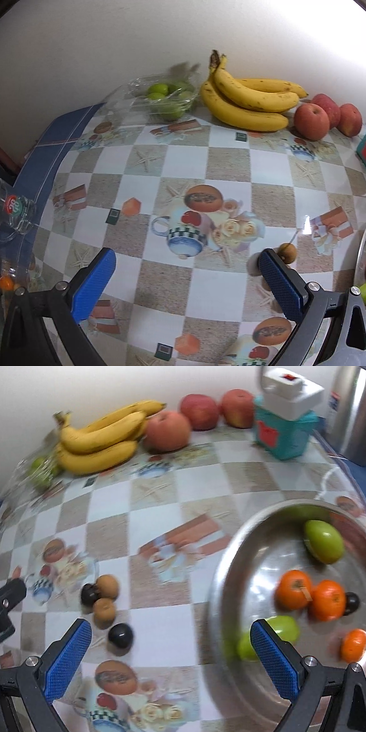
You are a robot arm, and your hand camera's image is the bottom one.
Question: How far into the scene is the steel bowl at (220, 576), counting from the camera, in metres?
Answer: 0.157 metres, roughly.

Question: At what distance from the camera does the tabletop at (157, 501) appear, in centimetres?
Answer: About 23.9 centimetres.

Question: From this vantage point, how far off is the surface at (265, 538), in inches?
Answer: It's roughly 7.2 inches from the lens.

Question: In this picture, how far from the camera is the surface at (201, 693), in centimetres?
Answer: The surface at (201, 693) sits about 14.2 centimetres away.

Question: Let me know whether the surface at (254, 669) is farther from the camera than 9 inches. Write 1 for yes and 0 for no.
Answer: 0

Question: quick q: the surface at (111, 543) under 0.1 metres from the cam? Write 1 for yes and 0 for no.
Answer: 0

